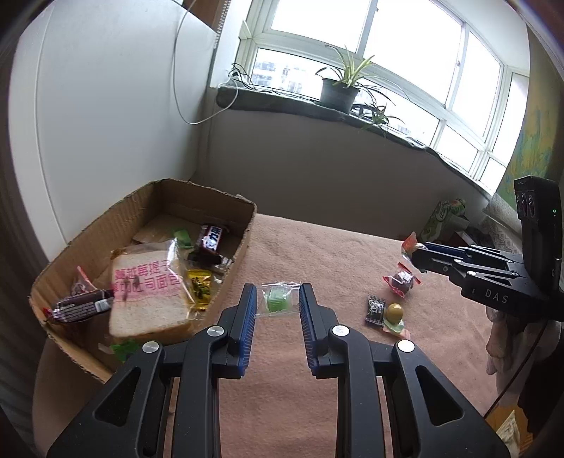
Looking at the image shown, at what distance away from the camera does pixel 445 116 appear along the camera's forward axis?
1.190m

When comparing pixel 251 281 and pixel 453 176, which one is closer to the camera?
pixel 251 281

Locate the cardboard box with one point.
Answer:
(222,292)

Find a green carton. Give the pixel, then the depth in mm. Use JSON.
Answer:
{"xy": [444, 218], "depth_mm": 816}

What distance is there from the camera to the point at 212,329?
0.259ft

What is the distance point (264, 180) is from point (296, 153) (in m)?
0.154

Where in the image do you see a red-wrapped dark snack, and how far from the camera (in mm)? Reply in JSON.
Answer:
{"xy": [402, 280], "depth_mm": 284}

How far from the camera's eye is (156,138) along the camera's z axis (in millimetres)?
372

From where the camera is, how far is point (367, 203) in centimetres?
84.6

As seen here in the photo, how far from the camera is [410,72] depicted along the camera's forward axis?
105.5 centimetres

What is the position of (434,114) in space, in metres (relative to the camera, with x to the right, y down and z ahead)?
(1.263, -0.966, 1.207)

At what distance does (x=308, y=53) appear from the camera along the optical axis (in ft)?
3.355

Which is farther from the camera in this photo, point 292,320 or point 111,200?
point 111,200

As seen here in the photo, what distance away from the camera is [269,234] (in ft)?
1.115

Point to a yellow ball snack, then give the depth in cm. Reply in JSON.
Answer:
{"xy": [394, 312], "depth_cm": 24.6}

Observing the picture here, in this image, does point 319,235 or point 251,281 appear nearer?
point 251,281

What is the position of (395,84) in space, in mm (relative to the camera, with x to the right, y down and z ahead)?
(837, -1072, 1100)

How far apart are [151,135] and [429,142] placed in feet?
6.388

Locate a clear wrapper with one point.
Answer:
(277, 298)

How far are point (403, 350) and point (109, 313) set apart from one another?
0.216m

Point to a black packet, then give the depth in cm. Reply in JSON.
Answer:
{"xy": [375, 309], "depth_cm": 25.4}

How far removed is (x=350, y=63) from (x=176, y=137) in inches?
25.62

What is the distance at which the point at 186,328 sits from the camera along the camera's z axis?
0.158 m
